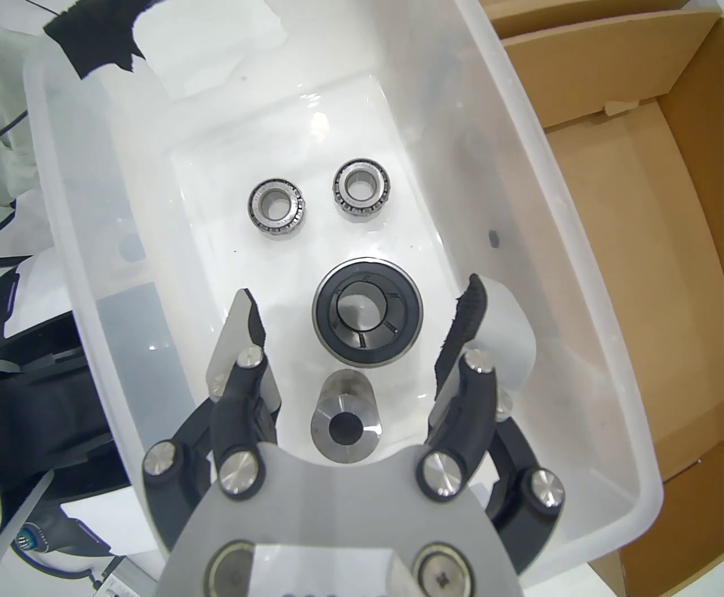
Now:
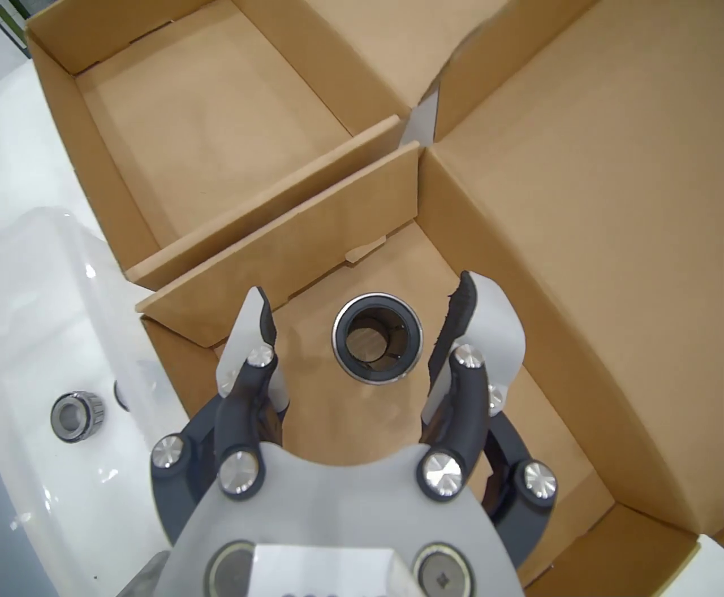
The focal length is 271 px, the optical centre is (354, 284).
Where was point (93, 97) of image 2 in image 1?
out of view
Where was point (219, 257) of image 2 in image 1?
[551, 33]
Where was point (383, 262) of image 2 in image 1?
[624, 128]
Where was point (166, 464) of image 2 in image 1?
on the gripper
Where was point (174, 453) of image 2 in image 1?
on the gripper
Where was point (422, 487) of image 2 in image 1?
on the gripper
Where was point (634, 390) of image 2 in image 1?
out of view
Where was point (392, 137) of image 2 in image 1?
out of view
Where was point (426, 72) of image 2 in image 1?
out of view
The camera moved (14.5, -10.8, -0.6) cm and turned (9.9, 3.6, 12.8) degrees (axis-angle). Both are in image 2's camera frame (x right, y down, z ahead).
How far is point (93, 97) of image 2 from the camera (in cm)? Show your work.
Same point in image 1: out of view, so can't triangulate
Depth ≈ 26.1 cm
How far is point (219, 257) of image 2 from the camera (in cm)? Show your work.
Same point in image 1: (551, 33)
Lens distortion: too large to triangulate
Depth ≈ 15.9 cm
